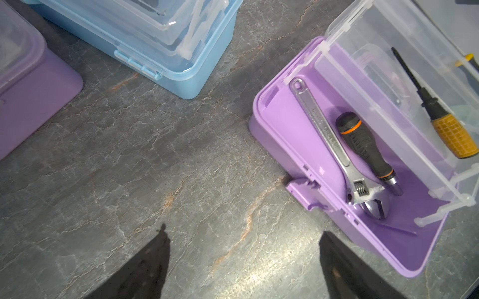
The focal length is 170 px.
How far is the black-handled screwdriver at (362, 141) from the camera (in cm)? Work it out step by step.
Physical size: about 13.0 cm
Edge pixels: (340, 115), (397, 183)
Apparent size = sqrt((397 - 340)^2 + (183 - 115)^2) = 89 px
Depth = focal length * physical size / apparent size = 170 * 13.0 / 89 = 24.8 cm
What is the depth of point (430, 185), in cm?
20.7
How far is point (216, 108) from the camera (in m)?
0.259
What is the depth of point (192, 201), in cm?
23.0
